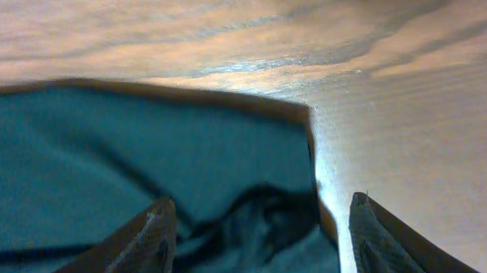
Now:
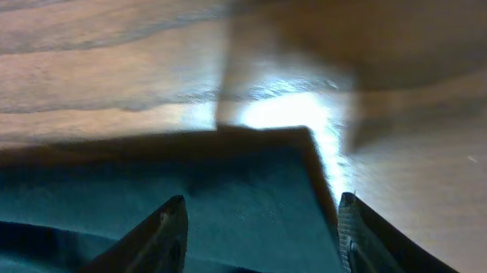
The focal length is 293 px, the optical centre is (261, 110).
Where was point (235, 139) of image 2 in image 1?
[249, 94]
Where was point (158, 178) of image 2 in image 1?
[202, 119]
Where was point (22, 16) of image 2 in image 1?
[144, 25]
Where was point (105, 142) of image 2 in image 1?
[172, 98]
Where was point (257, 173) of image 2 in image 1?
[260, 115]
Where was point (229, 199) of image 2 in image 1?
[244, 132]
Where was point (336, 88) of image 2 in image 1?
[303, 64]
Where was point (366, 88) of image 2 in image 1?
[318, 64]
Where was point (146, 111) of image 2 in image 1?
[201, 78]
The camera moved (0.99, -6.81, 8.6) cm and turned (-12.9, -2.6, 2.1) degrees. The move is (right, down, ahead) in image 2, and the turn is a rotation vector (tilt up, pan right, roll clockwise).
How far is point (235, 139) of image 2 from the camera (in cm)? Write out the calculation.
Same point in image 1: (249, 94)
Lens distortion: small
Corrected for the turn = (249, 94) rotated by (12.9, 2.6, -2.1) degrees = (260, 26)
Shift in y = 26 − 139 = -113 px
Pixels from centre = 26 − 110 = -84 px
Depth = (focal length × move down − pixels from centre × move ahead) / shift = (293 × (-6.81) − (-84) × 8.6) / (-113) = (-1995.33 − (-722.4)) / (-113) = -1272.93 / (-113) = 11.3 cm
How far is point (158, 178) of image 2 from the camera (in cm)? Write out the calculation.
Same point in image 1: (202, 119)
Lens distortion: small
Corrected for the turn = (202, 119) rotated by (12.9, 2.6, -2.1) degrees = (214, 54)
Shift in y = 54 − 178 = -124 px
Pixels from centre = 54 − 110 = -56 px
Depth = (focal length × move down − pixels from centre × move ahead) / shift = (293 × (-6.81) − (-56) × 8.6) / (-124) = (-1995.33 − (-481.6)) / (-124) = -1513.73 / (-124) = 12.2 cm
